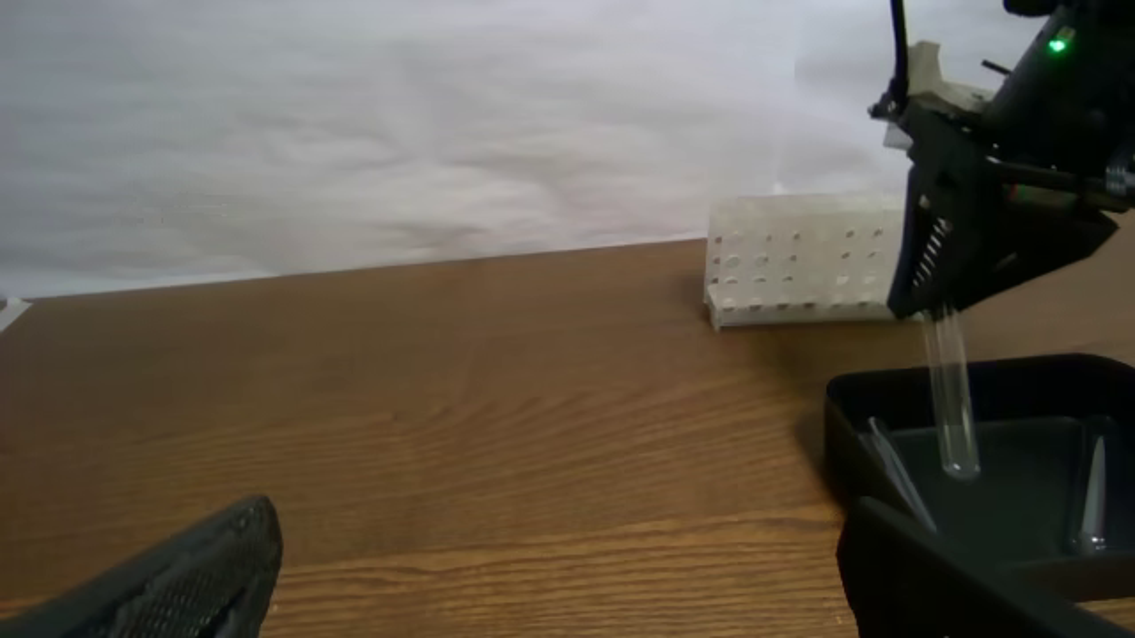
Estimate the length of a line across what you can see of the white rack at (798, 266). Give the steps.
Actual size ≈ 10.5 cm
Edge pixels: (801, 196), (806, 322)
Size in the image = √((806 − 801)² + (322 − 196)²) = 126 px
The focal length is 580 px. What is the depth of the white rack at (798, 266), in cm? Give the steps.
Distance = focal length × actual size ÷ size in the image = 580 × 10.5 ÷ 126 = 48.3 cm
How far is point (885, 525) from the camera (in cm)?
8.4
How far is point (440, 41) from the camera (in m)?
0.53
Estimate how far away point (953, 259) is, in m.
0.26
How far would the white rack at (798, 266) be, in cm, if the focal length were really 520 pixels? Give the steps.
Distance = focal length × actual size ÷ size in the image = 520 × 10.5 ÷ 126 = 43.3 cm
